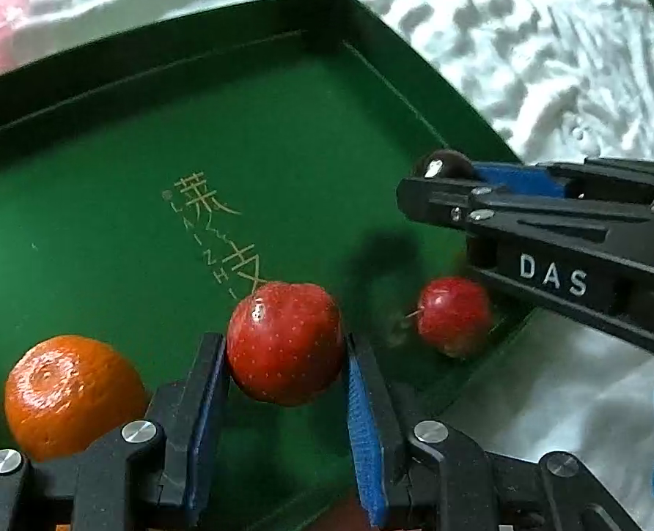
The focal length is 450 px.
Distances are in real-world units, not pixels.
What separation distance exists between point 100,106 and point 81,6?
3.38 inches

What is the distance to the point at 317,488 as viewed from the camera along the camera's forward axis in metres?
0.151

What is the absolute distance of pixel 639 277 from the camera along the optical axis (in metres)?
0.078

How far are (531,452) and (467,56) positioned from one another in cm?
26.8

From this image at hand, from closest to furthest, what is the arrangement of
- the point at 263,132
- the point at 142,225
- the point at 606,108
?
1. the point at 142,225
2. the point at 263,132
3. the point at 606,108

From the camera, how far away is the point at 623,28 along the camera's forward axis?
16.08 inches

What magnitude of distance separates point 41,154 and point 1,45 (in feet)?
0.220

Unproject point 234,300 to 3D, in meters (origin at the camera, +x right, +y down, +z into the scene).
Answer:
(-0.036, 0.014, 0.175)

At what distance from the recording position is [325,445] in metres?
0.160

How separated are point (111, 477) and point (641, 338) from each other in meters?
0.108

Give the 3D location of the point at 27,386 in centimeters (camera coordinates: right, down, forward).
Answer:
(-8.6, 3.8, 10.7)

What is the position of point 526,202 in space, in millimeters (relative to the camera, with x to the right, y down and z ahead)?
(61, -18, 127)

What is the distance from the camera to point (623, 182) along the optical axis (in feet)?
0.471

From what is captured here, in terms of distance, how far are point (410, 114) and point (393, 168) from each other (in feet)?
0.163

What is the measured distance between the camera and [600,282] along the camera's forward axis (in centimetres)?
8.7

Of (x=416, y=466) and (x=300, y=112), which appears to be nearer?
(x=416, y=466)

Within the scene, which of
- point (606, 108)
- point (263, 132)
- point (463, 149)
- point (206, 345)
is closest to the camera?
point (206, 345)

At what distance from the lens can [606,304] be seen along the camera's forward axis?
0.087m

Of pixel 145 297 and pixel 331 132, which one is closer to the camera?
pixel 145 297

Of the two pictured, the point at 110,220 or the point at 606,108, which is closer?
the point at 110,220

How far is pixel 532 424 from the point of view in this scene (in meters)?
0.178

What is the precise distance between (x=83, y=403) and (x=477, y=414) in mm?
150

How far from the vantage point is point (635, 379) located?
0.655 feet
